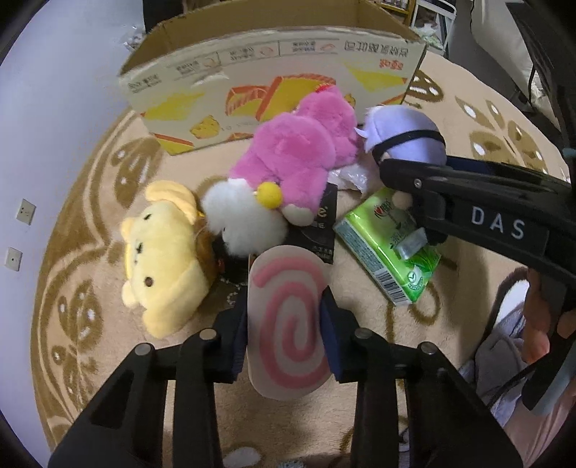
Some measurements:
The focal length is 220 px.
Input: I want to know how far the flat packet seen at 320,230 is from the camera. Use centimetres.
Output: approximately 15.0 centimetres
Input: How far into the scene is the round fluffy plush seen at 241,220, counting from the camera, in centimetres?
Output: approximately 12.2 centimetres
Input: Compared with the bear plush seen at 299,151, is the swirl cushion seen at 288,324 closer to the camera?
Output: yes
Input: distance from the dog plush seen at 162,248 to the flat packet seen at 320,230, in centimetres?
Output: approximately 10.4 centimetres
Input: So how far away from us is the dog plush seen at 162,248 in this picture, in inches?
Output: approximately 4.8 inches
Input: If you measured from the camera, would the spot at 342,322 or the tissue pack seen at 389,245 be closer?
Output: the spot at 342,322
